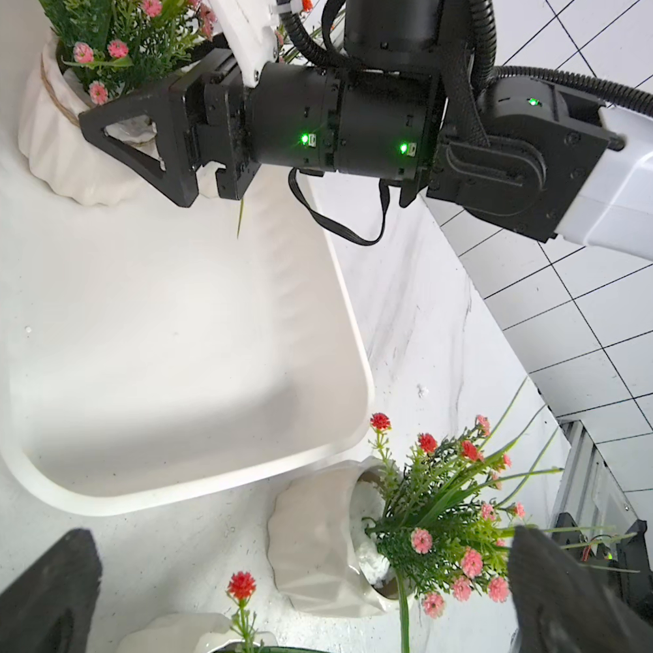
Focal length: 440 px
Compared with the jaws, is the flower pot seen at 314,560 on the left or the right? Right
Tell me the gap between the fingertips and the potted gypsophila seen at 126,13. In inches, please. 10.3 inches
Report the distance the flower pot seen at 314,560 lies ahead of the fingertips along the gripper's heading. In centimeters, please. 11.7 centimeters
